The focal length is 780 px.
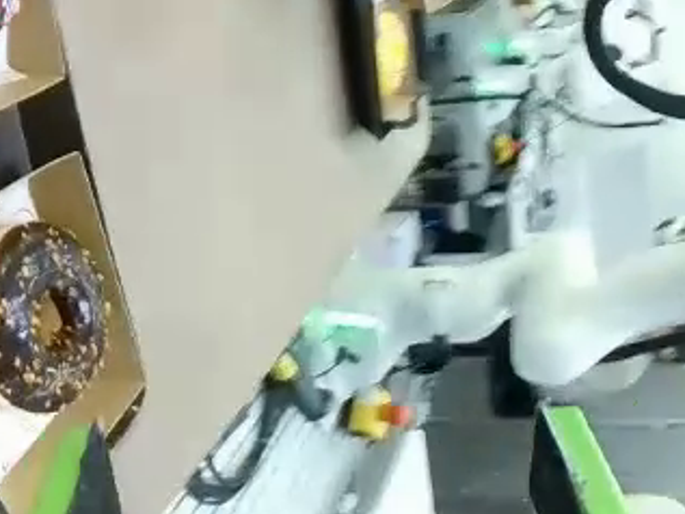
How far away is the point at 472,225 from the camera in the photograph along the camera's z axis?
9.772 ft

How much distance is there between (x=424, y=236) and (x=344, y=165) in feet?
7.013

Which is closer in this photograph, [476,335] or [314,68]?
[314,68]

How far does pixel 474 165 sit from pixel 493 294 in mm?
1539

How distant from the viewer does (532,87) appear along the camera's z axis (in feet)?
8.715

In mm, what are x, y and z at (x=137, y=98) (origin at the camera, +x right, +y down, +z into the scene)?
(-135, -103, 495)

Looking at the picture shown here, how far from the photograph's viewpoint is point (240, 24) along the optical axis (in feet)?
2.076

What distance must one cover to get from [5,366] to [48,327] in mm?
35

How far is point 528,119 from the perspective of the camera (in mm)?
2860

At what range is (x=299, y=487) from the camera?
3.547 ft

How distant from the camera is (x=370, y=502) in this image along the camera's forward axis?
1.245 m

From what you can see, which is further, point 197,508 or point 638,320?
point 638,320

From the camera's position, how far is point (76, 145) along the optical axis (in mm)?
394

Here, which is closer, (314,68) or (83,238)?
(83,238)

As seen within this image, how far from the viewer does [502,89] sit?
2.591 meters

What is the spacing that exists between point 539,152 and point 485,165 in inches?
16.05

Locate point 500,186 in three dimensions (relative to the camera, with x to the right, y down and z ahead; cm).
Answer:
(57.5, -25.1, 280.7)
